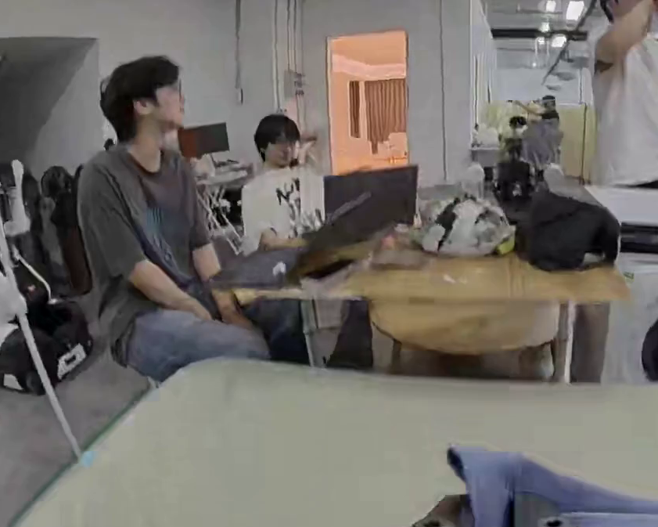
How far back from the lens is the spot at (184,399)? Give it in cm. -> Its depth is about 92.2 cm.
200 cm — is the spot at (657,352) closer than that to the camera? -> Yes
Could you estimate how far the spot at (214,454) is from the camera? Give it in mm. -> About 737 mm from the camera.
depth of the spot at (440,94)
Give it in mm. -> That's 5463 mm.
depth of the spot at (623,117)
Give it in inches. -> Close to 52.2 in.
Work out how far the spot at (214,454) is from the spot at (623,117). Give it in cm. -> Best guess: 164.5 cm.
